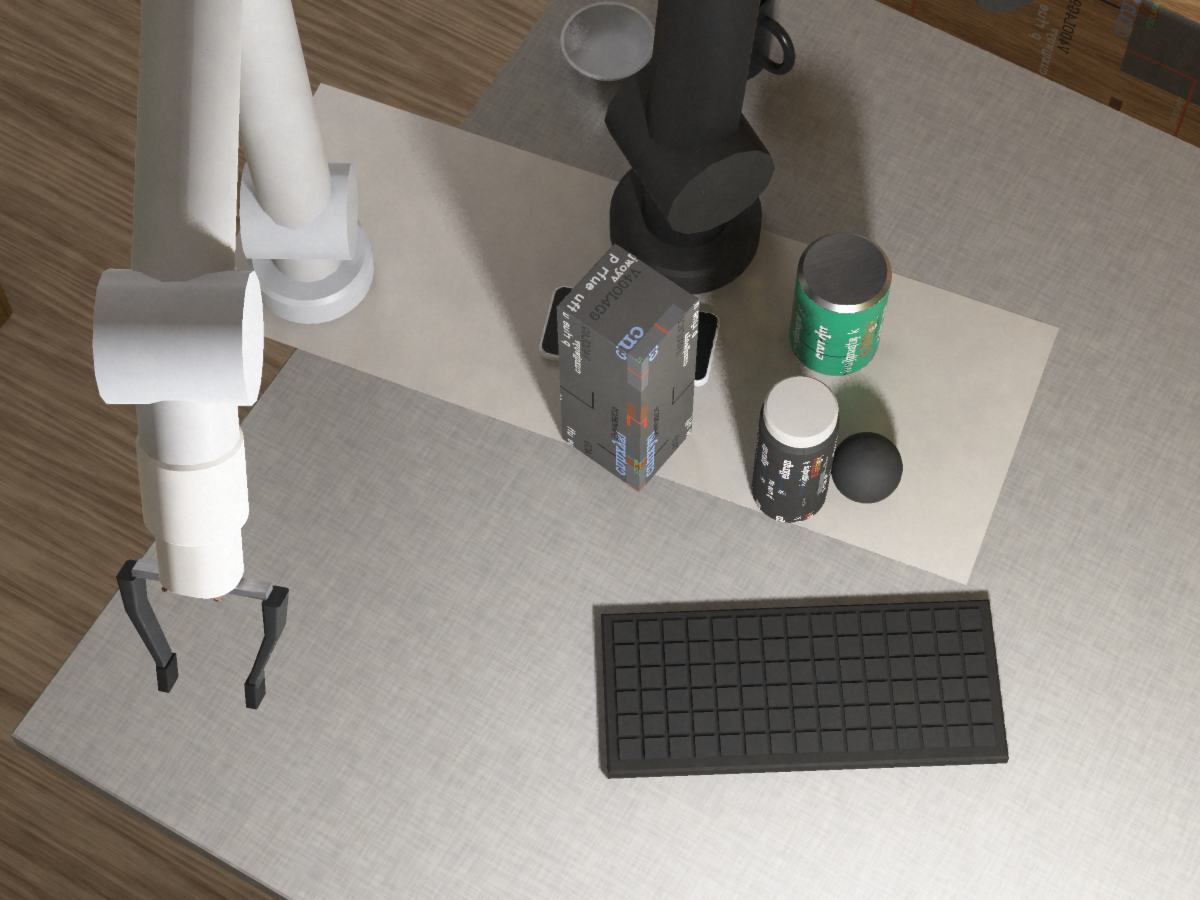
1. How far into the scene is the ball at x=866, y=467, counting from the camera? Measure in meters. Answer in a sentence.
Measured from the camera, the ball at x=866, y=467 is 1.85 m away.
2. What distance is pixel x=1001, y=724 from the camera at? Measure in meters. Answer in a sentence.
The estimated depth of pixel x=1001, y=724 from the camera is 1.80 m.
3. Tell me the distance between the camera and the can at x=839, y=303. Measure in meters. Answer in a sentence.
The can at x=839, y=303 appears at a camera distance of 1.85 m.
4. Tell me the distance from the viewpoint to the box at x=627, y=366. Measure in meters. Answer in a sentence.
From the look of it, the box at x=627, y=366 is 1.73 m from the camera.
